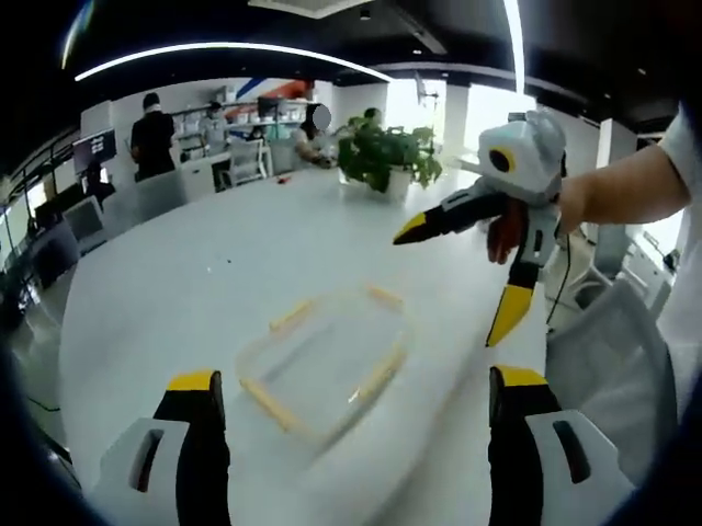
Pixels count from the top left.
Tell me the distance between the camera and the point at (x=405, y=230). Give it in mm. Tell me briefly.
Answer: About 248 millimeters.
How far is the point at (x=250, y=143) from me, looking through this camera (mm)? Answer in a sentence.
Answer: I'd estimate 2324 millimeters.
The point at (x=192, y=320) further away than the point at (x=491, y=249)? Reply YES or NO.
Answer: YES.
If I'm looking through this camera, how far away is the point at (x=392, y=352) (mm)? Tell me briefly.
Answer: Close to 281 millimeters.
Range to the point at (x=475, y=187) (mm)? Tell me briefly.
Answer: Estimated at 213 millimeters.
please estimate depth for the point at (x=205, y=368)
Give it in mm. Tell me briefly.
Answer: Depth: 230 millimeters.
How far is the point at (x=392, y=352) away from the point at (x=491, y=249) (mm)? Tell me briefly.
Answer: Roughly 174 millimeters in a straight line.
How far would I have to move to get from the point at (x=192, y=320) to the point at (x=405, y=230) in a straight line (mm)? Answer in a sentence.
Answer: My estimate is 337 millimeters.
